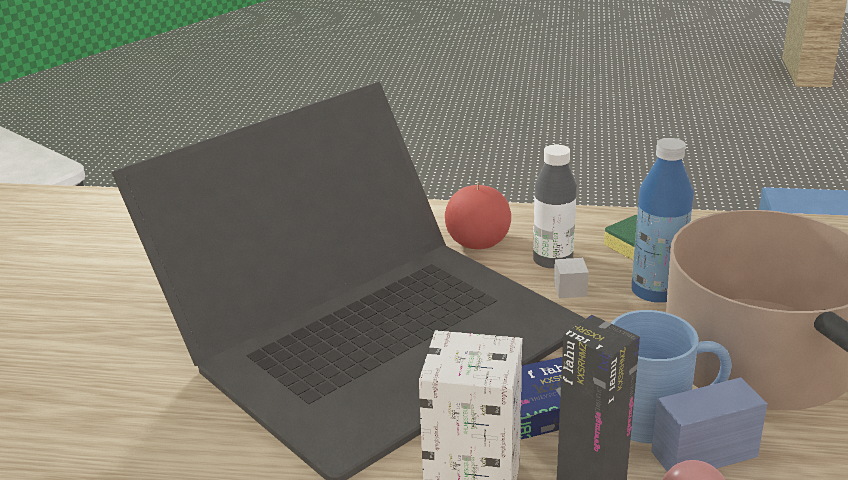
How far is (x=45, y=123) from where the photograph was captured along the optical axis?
11.245 feet

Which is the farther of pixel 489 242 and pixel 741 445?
pixel 489 242

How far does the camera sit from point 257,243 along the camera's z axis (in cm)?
109.4

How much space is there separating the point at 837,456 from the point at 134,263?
83.0 cm

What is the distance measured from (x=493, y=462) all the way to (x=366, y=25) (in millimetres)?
3635

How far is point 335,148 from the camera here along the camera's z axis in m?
1.169

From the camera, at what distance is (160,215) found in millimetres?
1038

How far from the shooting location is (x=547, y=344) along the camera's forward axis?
104.6cm

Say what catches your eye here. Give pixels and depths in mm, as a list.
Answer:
- block (709, 425): 862 mm

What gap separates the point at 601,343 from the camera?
74.3 cm

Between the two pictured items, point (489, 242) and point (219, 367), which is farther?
point (489, 242)

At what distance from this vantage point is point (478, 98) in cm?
350.1

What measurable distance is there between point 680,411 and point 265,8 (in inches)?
156.76

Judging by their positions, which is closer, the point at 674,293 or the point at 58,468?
the point at 58,468

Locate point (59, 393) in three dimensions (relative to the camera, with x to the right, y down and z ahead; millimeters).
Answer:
(-374, 157, 1019)

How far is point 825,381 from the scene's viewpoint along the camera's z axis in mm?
949

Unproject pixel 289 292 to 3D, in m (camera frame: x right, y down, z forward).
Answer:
(-0.150, 0.058, 1.107)

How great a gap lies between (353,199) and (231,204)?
6.07 inches
